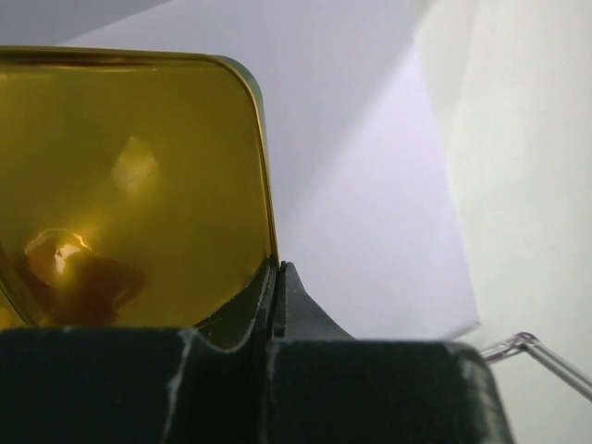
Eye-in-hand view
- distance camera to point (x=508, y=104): 91 cm
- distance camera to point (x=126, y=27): 70 cm
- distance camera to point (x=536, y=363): 111 cm
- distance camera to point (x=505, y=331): 112 cm
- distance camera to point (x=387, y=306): 99 cm
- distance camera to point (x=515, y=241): 103 cm
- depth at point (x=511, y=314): 110 cm
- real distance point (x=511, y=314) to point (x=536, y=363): 18 cm
